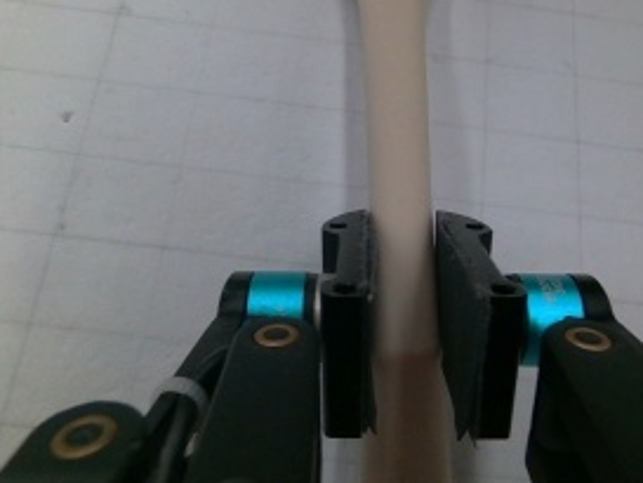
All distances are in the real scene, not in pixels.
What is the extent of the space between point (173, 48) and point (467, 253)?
9.2 cm

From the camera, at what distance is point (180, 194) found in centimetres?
11.9

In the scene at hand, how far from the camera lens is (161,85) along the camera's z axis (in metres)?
0.126

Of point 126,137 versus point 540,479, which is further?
point 126,137

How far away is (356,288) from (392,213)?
2.8 centimetres

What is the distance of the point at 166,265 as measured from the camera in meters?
0.115

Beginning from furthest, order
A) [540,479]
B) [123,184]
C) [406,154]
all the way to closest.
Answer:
1. [123,184]
2. [406,154]
3. [540,479]

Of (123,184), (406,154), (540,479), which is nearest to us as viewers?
(540,479)

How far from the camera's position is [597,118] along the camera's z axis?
126 millimetres

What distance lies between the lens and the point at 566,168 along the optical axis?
123 millimetres

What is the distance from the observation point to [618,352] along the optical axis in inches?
2.47

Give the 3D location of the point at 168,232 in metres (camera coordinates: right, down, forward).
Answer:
(-0.034, -0.002, 0.116)

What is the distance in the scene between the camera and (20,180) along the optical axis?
119 millimetres

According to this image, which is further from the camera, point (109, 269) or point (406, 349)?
point (109, 269)

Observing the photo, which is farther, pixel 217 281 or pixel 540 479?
pixel 217 281

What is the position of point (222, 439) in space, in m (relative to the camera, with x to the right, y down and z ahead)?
(-0.010, 0.019, 0.051)

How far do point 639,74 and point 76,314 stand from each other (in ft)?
0.494

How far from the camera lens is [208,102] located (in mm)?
125

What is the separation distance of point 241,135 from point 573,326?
0.279 ft

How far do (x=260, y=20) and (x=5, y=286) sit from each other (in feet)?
0.283

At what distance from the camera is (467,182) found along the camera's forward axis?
0.121 meters

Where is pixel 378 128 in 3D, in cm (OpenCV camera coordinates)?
(1.1, -2.2, 10.0)
